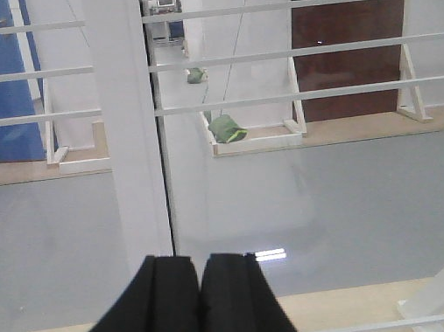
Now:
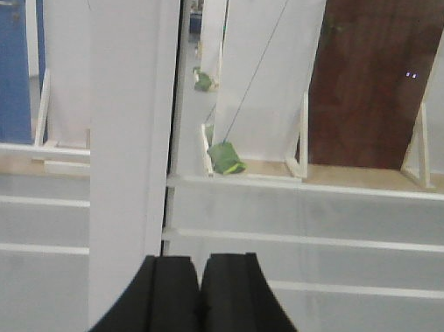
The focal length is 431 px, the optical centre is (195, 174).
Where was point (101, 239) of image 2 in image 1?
[102, 75]
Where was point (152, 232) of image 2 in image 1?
[139, 61]
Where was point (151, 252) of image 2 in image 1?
[141, 78]
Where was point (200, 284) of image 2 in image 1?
on the gripper
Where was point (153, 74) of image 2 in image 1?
out of view
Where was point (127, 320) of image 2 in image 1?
on the gripper
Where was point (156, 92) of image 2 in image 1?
out of view
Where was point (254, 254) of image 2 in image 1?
on the gripper
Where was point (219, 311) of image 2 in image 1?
on the gripper
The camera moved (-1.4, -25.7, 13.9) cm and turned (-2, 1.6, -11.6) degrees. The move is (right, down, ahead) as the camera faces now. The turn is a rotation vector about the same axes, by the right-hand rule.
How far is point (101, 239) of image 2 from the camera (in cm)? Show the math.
In image 1: (102, 75)
Lens distortion: small
Corrected for the turn = (102, 75) rotated by (2, -1.6, 11.6) degrees = (112, 40)
Parallax in y = 40 − 239 = -199 px
Pixels from centre = 40 − 174 = -134 px
Depth = (focal length × move down − pixels from centre × move ahead) / parallax = (431 × (-25.7) − (-134) × 13.9) / (-199) = (-11076.7 − (-1862.6)) / (-199) = -9214.1 / (-199) = 46.3 cm
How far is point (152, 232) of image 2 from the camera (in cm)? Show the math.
In image 1: (139, 61)
Lens distortion: small
Corrected for the turn = (139, 61) rotated by (2, -1.6, 11.6) degrees = (152, 34)
Parallax in y = 34 − 232 = -198 px
Pixels from centre = 34 − 174 = -140 px
Depth = (focal length × move down − pixels from centre × move ahead) / parallax = (431 × (-25.7) − (-140) × 13.9) / (-198) = (-11076.7 − (-1946)) / (-198) = -9130.7 / (-198) = 46.1 cm
